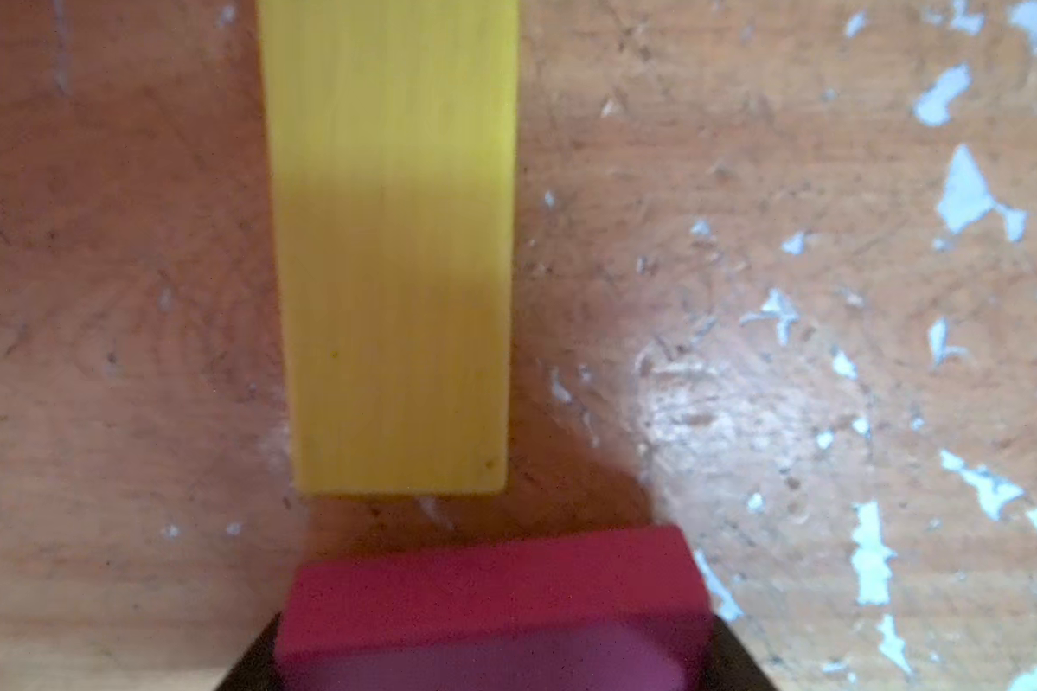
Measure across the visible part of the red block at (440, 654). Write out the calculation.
Actual size ≈ 5.9 cm
Opposite edges: (280, 672), (712, 625)
Size in the image = √((712 − 280)² + (672 − 625)²) = 435 px
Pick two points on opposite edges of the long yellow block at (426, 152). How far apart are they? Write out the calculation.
Actual size ≈ 2.8 cm
Opposite edges: (270, 152), (514, 152)
Size in the image = 514 − 270 = 244 px
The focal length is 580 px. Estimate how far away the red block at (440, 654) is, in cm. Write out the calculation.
Distance from the camera = focal length × actual size ÷ size in the image = 580 × 5.9 ÷ 435 = 7.9 cm
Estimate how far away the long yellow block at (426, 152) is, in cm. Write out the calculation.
Distance from the camera = focal length × actual size ÷ size in the image = 580 × 2.8 ÷ 244 = 6.7 cm
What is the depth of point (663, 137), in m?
0.08
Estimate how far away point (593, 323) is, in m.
0.09
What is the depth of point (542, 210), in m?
0.08
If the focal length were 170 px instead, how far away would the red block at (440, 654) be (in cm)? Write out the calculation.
Distance from the camera = focal length × actual size ÷ size in the image = 170 × 5.9 ÷ 435 = 2.3 cm
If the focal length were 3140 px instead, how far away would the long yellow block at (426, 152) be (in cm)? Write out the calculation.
Distance from the camera = focal length × actual size ÷ size in the image = 3140 × 2.8 ÷ 244 = 36.0 cm
